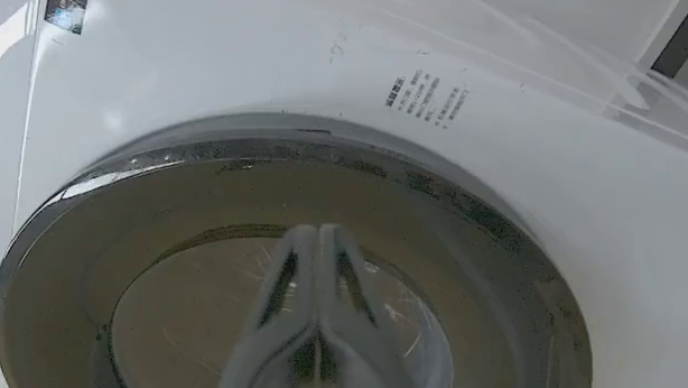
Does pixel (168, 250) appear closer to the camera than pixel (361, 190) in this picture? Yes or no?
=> no
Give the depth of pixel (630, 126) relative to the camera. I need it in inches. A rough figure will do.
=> Maybe 15 in.
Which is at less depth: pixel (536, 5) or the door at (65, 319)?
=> That would be the door at (65, 319).
